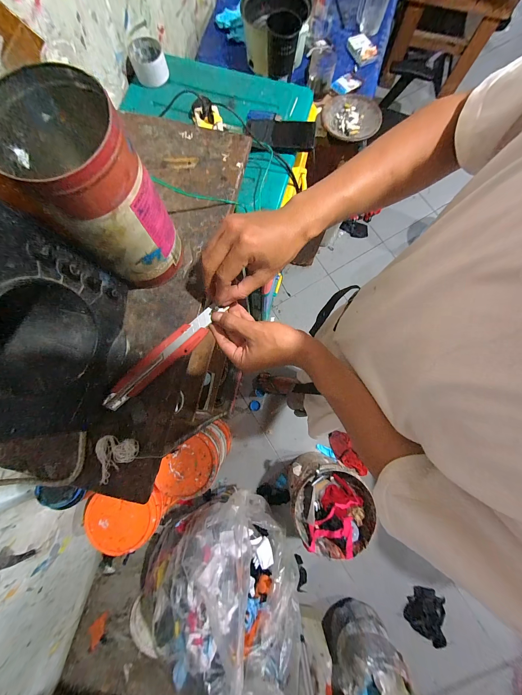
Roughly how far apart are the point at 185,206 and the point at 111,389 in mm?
273

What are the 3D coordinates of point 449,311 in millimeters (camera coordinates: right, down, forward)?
(153, -30, 206)

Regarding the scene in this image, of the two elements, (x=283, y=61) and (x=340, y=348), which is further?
(x=283, y=61)

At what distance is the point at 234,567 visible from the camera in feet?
3.051

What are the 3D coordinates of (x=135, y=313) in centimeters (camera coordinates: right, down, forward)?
(-16.5, -4.5, 33.4)

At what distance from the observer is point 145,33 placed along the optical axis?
2.137 feet

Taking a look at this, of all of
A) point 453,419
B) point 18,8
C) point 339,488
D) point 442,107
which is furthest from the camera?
point 339,488

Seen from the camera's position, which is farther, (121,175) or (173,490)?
(173,490)

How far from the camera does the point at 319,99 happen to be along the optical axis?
2.599ft

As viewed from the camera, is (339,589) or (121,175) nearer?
(121,175)

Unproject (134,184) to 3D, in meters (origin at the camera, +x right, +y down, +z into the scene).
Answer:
(-0.108, -0.140, 0.218)

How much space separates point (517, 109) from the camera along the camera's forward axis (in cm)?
23.2

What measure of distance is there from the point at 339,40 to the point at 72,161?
111.2cm

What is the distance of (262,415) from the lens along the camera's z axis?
4.606 ft

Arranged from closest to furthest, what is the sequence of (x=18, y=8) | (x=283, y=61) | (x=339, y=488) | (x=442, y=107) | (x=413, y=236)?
1. (x=442, y=107)
2. (x=18, y=8)
3. (x=283, y=61)
4. (x=339, y=488)
5. (x=413, y=236)

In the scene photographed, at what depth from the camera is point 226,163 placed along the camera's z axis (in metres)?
0.382

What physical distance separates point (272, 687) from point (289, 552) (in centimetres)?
39.4

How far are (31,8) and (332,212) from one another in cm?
63.4

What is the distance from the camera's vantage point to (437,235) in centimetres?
26.0

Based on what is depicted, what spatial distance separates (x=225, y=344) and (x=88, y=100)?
0.265 meters

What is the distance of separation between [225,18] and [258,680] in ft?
6.970

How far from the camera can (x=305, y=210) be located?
0.993 ft

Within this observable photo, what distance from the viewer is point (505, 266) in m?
0.168
